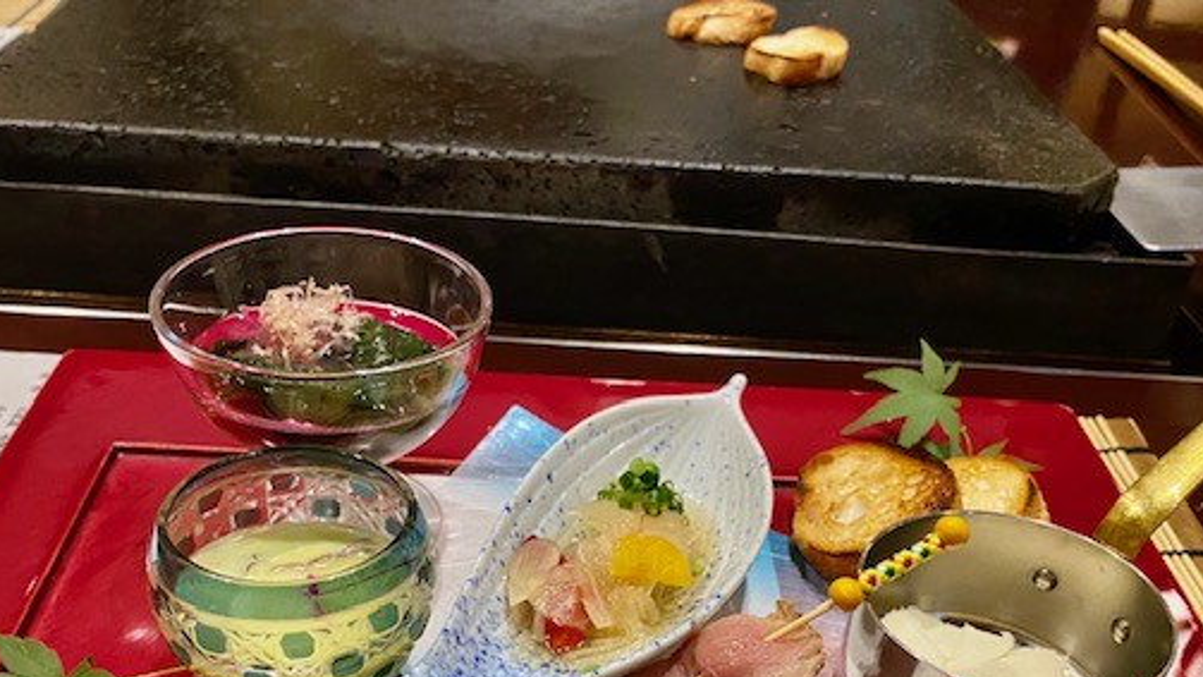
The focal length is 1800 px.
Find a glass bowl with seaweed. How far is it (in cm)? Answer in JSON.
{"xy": [326, 336], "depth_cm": 48.9}
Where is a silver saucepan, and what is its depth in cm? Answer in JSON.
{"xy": [1051, 615], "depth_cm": 45.5}
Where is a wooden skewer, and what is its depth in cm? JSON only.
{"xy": [864, 582], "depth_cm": 41.9}
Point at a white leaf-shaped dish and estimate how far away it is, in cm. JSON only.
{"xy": [541, 510], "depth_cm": 48.3}
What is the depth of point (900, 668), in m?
0.410
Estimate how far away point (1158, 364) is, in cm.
63.0
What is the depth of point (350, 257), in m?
0.521
